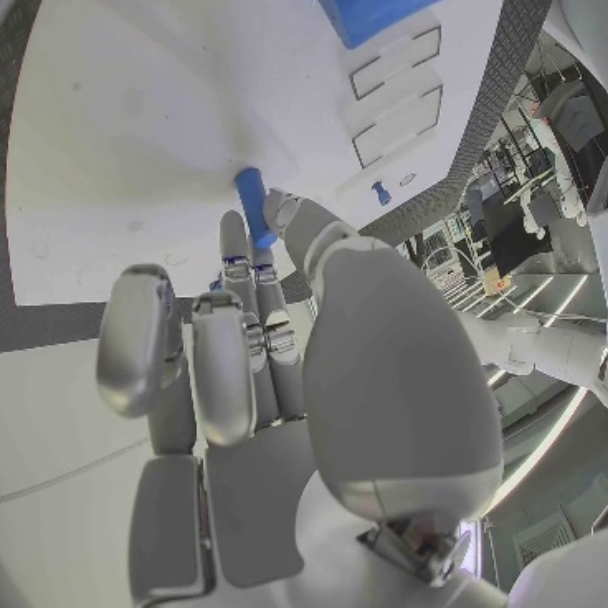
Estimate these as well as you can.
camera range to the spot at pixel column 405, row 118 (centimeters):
11.7
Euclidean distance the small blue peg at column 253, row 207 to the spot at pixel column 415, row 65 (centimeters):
11.5
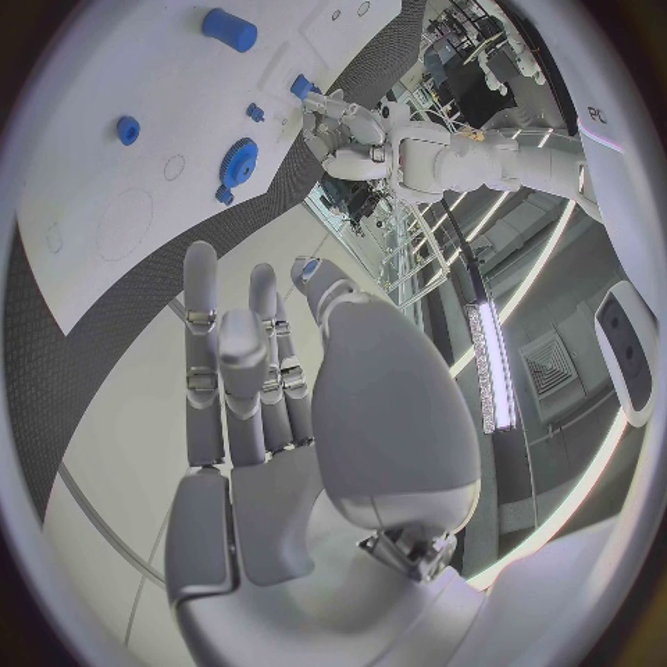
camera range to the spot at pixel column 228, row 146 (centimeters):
16.3
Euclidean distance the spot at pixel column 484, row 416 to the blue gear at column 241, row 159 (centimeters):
72.0
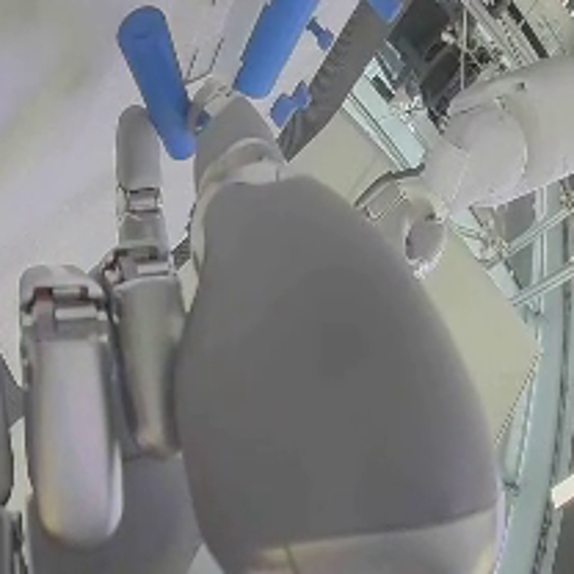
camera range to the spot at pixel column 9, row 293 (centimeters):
17.3
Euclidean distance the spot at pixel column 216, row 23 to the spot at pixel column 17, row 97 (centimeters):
8.8
